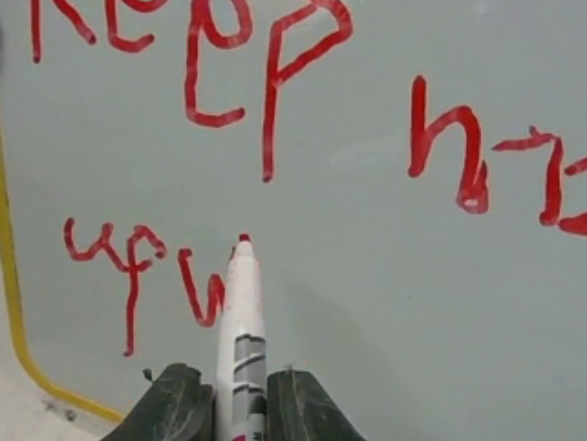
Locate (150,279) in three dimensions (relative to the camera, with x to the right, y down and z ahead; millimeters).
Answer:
(-45, 19, 249)

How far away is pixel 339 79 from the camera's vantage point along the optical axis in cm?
19.3

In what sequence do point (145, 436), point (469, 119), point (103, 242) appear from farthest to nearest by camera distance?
point (103, 242) > point (469, 119) > point (145, 436)

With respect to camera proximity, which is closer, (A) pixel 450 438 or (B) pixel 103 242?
(A) pixel 450 438

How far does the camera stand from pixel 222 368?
15.0 centimetres

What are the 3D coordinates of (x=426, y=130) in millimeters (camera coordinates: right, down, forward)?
(31, -21, 189)

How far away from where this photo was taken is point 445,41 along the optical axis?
0.178 meters

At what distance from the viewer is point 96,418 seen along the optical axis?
30.7 cm

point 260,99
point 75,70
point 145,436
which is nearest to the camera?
point 145,436

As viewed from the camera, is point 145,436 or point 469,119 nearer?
point 145,436

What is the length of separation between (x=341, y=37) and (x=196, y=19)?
0.127 feet

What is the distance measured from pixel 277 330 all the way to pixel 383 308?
3.6 cm

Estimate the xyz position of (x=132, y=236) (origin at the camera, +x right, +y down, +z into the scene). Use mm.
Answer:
(-50, 5, 244)

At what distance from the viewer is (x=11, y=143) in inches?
9.78

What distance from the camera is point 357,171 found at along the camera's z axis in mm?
202

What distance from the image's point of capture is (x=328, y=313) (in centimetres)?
22.5

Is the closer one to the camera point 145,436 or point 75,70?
point 145,436

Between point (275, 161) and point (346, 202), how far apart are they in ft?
0.071

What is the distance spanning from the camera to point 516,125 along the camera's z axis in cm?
18.0

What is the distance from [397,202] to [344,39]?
0.137ft

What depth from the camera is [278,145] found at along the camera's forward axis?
20.8 cm

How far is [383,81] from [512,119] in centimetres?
3.1

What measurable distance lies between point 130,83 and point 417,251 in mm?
90
